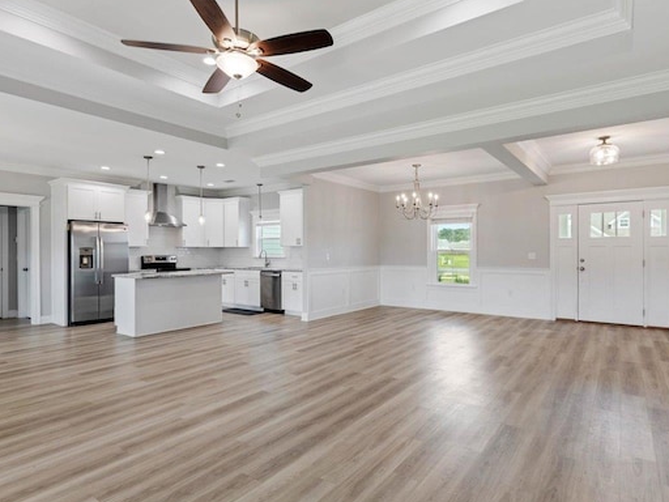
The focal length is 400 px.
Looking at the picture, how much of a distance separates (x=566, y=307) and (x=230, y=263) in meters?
7.18

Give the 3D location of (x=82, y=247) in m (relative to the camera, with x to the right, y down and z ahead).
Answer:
(-4.39, -0.05, 7.23)

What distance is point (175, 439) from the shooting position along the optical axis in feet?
8.89

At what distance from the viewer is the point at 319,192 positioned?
7.61 meters

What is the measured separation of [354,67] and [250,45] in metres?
1.24

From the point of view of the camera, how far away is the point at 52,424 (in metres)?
2.99

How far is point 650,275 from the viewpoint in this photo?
6146 millimetres

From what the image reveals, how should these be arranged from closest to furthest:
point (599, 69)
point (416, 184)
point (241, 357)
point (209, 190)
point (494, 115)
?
point (599, 69), point (494, 115), point (241, 357), point (416, 184), point (209, 190)

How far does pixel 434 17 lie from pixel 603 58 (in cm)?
133

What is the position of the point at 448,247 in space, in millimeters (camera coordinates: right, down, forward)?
(2422, -67, 8317)

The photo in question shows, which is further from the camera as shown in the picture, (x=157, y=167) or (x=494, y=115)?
(x=157, y=167)

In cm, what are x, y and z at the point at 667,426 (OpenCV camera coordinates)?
(237, 125, 273)

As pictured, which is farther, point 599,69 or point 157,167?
point 157,167

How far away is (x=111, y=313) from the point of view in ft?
24.8

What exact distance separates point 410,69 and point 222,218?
670 cm

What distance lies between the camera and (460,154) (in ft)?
20.0

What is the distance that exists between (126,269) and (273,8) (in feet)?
20.7

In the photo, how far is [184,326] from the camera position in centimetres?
653

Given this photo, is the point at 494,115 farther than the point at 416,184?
No

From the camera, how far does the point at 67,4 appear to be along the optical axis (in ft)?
9.27

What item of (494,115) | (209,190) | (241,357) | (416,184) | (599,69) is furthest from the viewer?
(209,190)

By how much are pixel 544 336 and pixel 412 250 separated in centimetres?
360

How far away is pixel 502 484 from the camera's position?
2.11m
